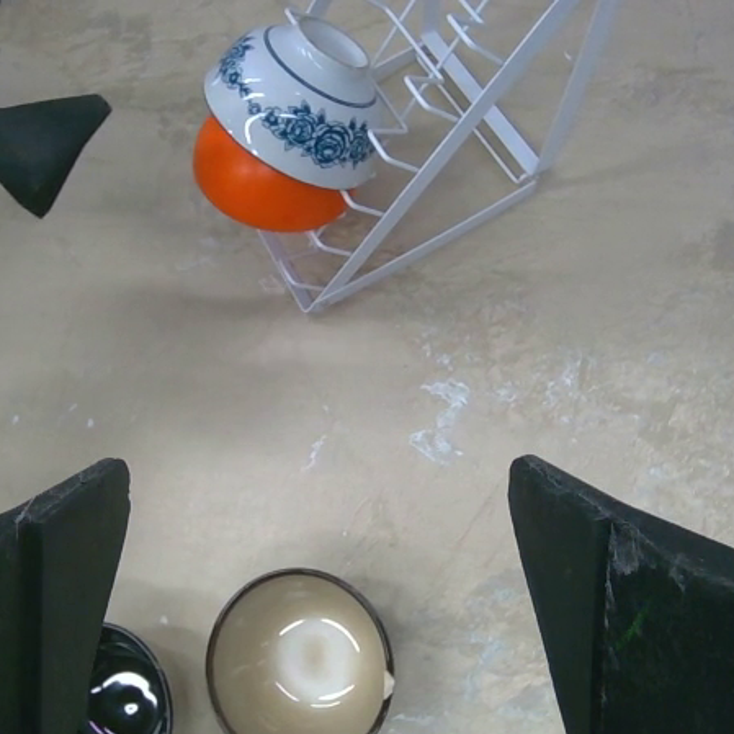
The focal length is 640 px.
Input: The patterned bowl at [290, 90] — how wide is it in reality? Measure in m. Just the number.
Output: 0.099
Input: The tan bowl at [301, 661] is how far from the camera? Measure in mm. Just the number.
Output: 417
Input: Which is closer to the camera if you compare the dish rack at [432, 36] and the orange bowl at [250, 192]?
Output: orange bowl
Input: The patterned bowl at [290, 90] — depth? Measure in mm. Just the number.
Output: 352
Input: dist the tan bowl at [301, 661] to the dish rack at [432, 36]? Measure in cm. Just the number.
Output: 48.1
